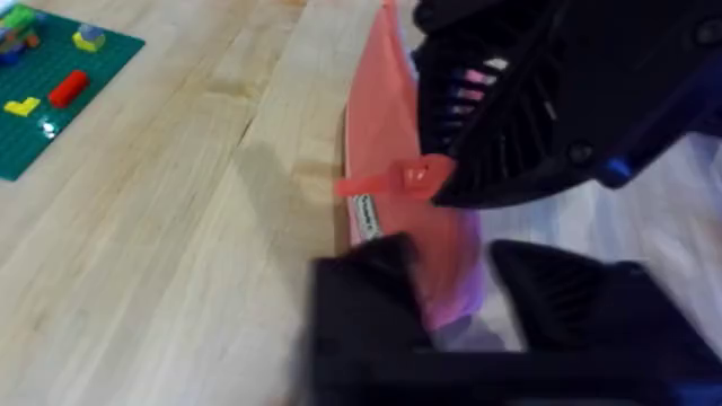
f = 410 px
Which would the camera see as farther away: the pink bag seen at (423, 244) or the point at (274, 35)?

The point at (274, 35)

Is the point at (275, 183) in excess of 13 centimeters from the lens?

Yes

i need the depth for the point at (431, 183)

16.2 centimeters

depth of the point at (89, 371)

21.3 centimeters

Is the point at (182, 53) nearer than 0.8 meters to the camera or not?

Yes

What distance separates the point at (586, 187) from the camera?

32.8 centimeters

